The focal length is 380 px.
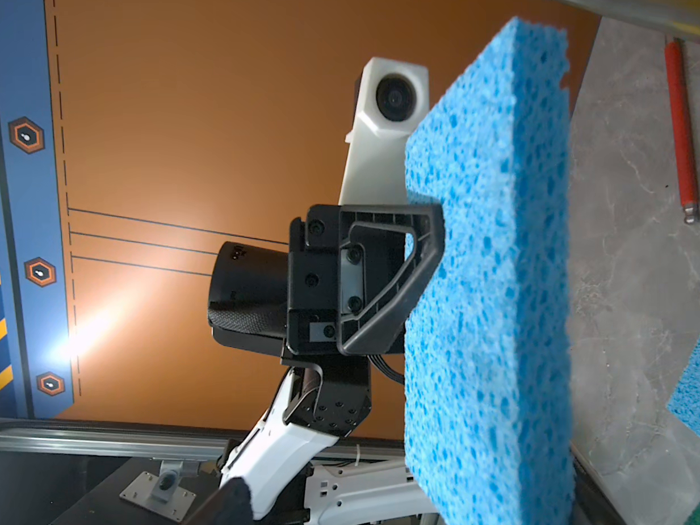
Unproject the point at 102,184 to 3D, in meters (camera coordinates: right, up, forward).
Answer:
(-0.371, 0.110, 0.648)

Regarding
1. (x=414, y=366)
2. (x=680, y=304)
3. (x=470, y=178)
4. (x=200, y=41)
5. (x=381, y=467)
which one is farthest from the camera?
(x=200, y=41)

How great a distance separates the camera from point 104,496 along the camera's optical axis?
700 mm

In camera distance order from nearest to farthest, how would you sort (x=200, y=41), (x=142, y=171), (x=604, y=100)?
(x=604, y=100) < (x=200, y=41) < (x=142, y=171)

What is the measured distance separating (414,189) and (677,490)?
39.8 cm

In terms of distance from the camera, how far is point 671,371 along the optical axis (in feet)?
1.102

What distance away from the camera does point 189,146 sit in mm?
633

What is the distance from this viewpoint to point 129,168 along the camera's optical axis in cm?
64.1

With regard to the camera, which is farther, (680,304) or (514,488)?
(680,304)

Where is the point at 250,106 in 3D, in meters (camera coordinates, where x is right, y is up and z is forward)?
(-0.146, 0.221, 0.618)

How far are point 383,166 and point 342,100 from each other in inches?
17.87

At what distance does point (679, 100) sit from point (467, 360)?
0.450 meters

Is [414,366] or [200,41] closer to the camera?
[414,366]

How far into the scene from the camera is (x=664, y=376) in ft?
1.122

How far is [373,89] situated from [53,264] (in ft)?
2.259

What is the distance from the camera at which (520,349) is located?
0.245ft

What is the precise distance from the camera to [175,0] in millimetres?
578

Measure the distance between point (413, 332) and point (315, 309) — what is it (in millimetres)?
70

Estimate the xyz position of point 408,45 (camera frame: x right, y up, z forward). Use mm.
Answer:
(94, 312, 594)

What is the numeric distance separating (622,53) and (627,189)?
182mm

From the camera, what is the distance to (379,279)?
17.5cm

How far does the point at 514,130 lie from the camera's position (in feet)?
0.260

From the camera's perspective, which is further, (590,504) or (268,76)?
(268,76)
